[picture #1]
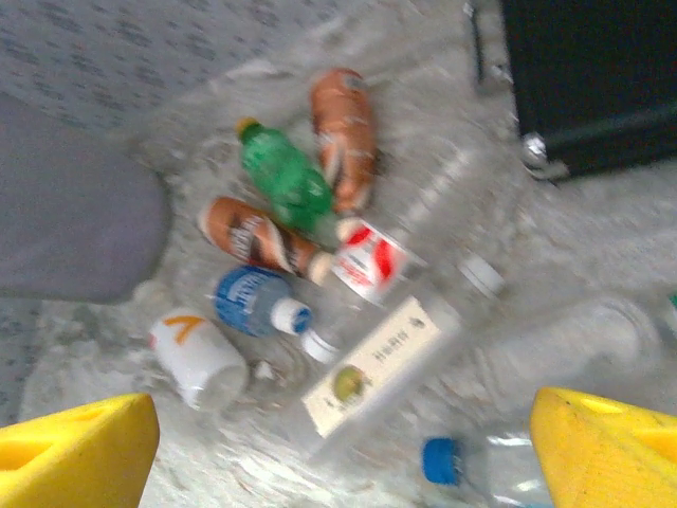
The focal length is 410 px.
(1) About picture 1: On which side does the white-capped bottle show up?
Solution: Left
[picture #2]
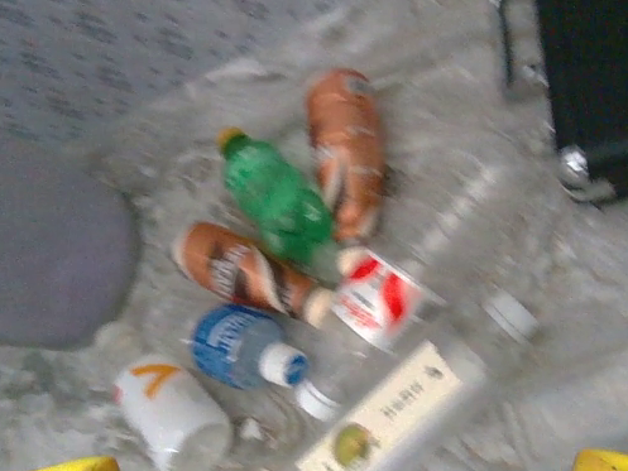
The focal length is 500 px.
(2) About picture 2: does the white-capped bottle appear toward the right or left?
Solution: Left
